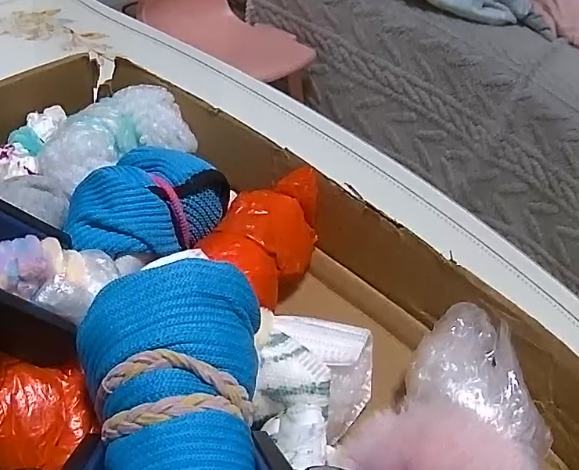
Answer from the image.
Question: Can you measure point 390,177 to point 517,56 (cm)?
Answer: Approx. 71.6 cm

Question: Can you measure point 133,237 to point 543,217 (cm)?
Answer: Approx. 89.6 cm

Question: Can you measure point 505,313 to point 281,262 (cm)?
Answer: Approx. 9.0 cm

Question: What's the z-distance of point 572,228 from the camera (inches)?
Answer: Approx. 36.1 in

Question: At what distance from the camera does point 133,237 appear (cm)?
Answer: Approx. 20.3 cm

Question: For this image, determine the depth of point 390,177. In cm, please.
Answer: Approx. 35.1 cm

